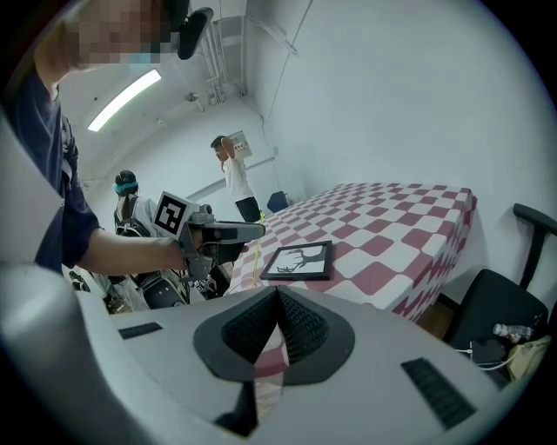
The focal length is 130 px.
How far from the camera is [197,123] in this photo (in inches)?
81.16

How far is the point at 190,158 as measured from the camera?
2.226m

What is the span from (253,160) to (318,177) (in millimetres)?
1589

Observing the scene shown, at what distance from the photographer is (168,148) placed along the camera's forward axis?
80.68 inches

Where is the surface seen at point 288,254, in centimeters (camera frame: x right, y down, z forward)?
(3.4, 11.0, 44.2)

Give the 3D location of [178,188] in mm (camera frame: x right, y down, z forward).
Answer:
(-2079, -714, 2313)

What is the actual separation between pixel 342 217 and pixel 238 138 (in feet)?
8.778

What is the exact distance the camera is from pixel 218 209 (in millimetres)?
2625

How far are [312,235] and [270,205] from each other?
6.079ft

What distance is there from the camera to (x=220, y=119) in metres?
2.146

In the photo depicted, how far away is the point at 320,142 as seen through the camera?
3.741 ft

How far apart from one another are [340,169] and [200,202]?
2611 mm

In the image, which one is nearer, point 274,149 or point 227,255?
point 227,255

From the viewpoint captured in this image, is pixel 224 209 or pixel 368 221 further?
pixel 224 209

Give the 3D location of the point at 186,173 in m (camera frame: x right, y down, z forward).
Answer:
(-1.883, -1.005, 2.283)

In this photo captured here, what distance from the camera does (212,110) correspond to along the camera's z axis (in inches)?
80.94

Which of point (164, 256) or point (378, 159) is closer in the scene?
point (164, 256)

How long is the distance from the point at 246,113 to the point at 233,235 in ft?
10.084

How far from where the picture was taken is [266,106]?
177.1 centimetres

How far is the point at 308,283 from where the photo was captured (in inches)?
11.79

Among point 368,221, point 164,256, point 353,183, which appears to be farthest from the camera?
point 353,183

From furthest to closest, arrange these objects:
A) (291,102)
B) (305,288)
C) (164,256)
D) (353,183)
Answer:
(291,102), (353,183), (305,288), (164,256)

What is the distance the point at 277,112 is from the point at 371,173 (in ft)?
5.364
